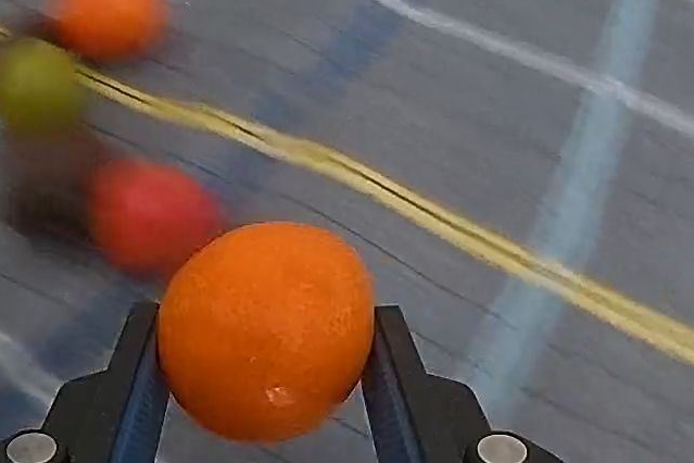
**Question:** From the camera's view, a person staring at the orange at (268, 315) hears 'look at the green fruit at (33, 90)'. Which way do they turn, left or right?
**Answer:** left

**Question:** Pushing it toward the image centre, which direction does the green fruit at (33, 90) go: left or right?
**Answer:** right

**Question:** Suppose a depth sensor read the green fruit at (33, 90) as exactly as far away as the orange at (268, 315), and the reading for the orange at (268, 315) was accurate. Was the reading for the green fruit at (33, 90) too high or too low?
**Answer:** too low

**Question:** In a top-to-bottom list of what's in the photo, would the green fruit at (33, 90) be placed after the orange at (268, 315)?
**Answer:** no

